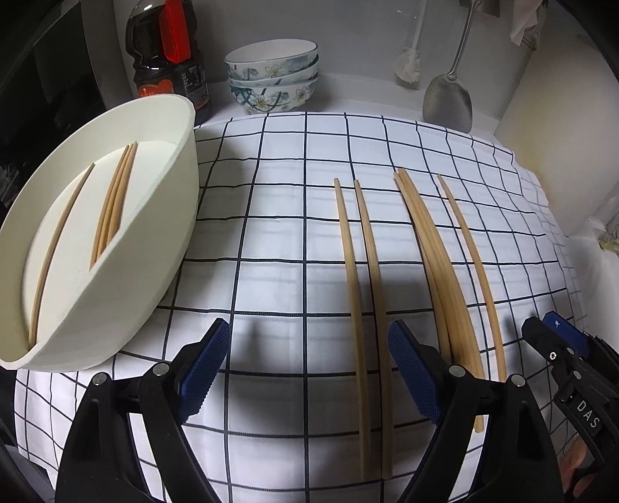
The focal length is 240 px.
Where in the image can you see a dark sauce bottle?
[166,58]

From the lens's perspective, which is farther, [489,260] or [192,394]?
[489,260]

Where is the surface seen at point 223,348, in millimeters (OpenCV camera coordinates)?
(-41, 43, 102)

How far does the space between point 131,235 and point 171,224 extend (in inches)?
1.53

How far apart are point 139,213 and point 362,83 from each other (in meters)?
0.383

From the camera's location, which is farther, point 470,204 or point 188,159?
point 470,204

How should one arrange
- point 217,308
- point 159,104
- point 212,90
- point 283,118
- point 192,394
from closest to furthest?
point 192,394 → point 217,308 → point 159,104 → point 283,118 → point 212,90

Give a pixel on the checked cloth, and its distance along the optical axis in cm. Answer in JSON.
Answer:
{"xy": [271, 240], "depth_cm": 17.9}

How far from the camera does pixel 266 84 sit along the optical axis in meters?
0.213

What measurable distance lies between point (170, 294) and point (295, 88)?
252 millimetres

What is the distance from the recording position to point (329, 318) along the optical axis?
0.152 m

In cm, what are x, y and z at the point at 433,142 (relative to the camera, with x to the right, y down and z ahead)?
(16.0, -15.1, 25.2)

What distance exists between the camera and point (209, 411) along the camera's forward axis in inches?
4.48

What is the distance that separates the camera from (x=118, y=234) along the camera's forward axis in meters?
0.078

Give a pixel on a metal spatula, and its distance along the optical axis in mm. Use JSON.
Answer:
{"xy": [449, 101], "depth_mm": 240}

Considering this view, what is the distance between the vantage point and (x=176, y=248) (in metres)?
0.138

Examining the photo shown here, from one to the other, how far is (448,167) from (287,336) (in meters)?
0.268

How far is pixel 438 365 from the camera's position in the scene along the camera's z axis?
7.3 cm

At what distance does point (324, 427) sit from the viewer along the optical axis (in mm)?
116

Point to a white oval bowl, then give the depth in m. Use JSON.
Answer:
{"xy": [155, 279], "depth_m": 0.119}

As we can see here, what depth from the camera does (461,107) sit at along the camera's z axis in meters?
0.245

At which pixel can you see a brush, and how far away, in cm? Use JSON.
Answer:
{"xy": [408, 66], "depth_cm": 26.1}
